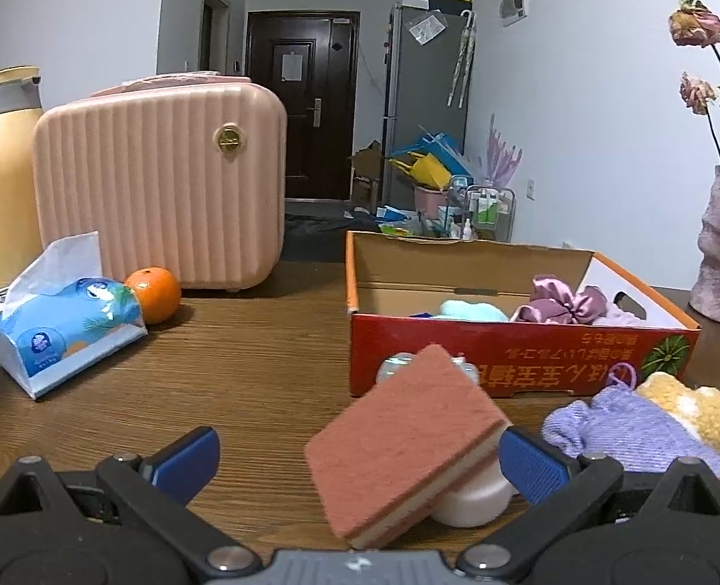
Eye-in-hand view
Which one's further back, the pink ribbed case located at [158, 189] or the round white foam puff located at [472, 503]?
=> pink ribbed case
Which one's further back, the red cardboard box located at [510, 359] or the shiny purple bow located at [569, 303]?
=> shiny purple bow
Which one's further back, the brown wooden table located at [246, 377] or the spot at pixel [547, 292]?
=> spot at pixel [547, 292]
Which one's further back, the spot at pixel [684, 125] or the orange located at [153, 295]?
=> spot at pixel [684, 125]
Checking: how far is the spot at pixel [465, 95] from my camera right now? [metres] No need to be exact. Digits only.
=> 2.80
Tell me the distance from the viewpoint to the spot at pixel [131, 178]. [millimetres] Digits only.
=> 422
